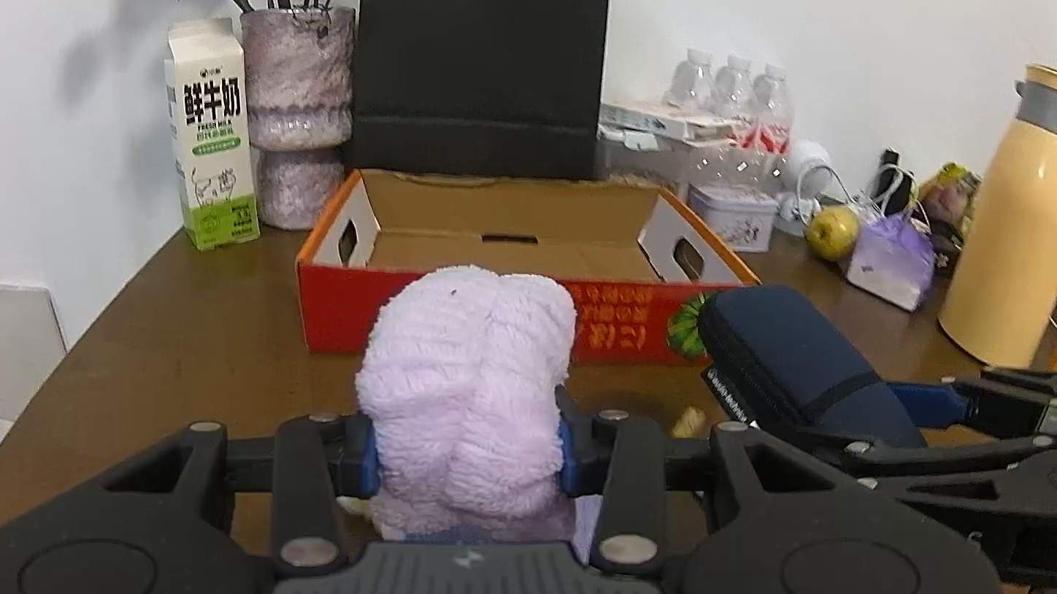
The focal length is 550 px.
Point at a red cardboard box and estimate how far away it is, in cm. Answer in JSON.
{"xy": [337, 310], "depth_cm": 35.7}
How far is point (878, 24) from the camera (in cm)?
60.7
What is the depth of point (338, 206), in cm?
44.8
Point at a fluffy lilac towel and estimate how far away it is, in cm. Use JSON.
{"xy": [466, 393], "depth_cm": 11.5}
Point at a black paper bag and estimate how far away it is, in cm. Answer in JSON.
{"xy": [481, 58], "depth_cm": 51.9}
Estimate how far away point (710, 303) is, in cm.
20.5
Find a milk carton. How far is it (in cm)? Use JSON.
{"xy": [214, 138], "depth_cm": 48.5}
